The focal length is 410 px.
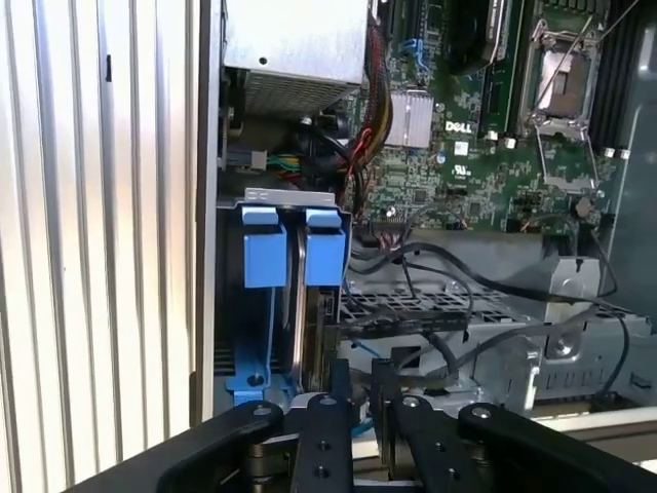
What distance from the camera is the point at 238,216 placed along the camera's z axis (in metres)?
0.195

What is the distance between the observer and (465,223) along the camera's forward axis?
0.360 meters

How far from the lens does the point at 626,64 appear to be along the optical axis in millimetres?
384

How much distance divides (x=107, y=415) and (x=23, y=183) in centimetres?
20.1

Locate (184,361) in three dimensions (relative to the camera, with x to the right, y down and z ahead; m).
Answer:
(-0.126, 0.096, 0.357)

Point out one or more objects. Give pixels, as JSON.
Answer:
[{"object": "thin blue disk wire", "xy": [361, 426]}]

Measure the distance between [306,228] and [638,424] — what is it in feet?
0.863

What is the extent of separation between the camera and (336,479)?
3.02 inches

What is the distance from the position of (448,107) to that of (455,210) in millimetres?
90

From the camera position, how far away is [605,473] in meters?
0.076

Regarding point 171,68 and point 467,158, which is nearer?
point 171,68

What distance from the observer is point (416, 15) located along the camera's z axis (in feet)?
1.070

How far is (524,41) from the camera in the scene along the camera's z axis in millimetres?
347

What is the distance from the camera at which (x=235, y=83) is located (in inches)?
7.65

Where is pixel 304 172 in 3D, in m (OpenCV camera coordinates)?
(-0.016, -0.055, 0.282)

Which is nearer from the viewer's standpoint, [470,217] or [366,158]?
[366,158]

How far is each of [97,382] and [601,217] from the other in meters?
0.504

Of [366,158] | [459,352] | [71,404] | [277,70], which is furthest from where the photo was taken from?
[71,404]
